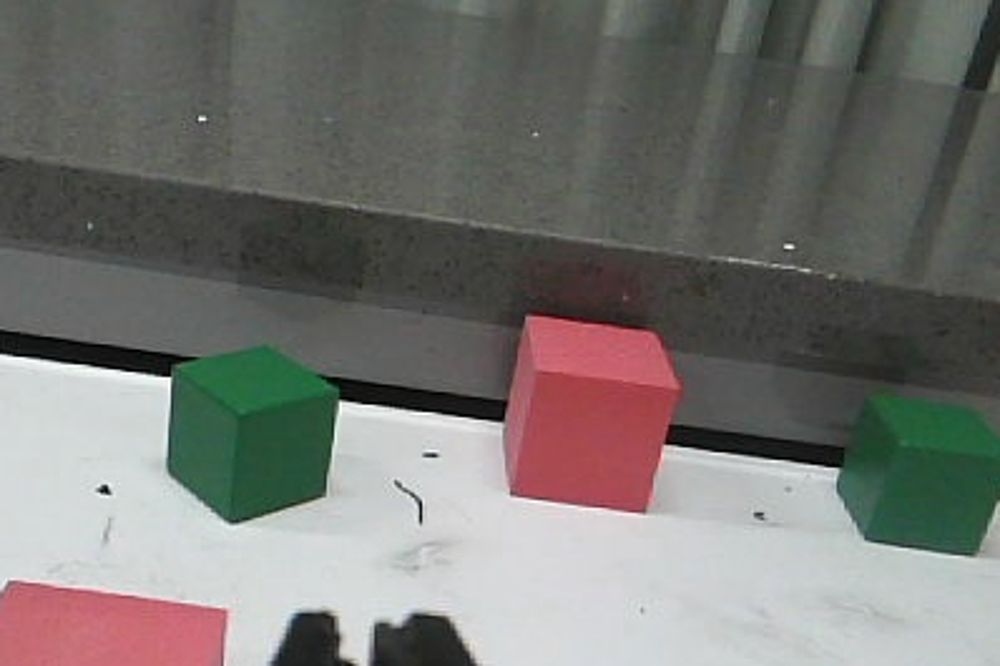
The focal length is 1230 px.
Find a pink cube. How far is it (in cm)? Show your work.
Position in the image: (596, 388)
Opposite edges: (580, 504), (603, 324)
Size in pixels = √((603 − 580)² + (504 − 324)²) = 181 px
Physical size ≈ 8.1 cm
Distance from the camera = focal length × physical size / size in pixels = 1230 × 8.1 / 181 = 55.0 cm
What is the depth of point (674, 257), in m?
0.552
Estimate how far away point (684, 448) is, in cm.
59.4
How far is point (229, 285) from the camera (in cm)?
56.9
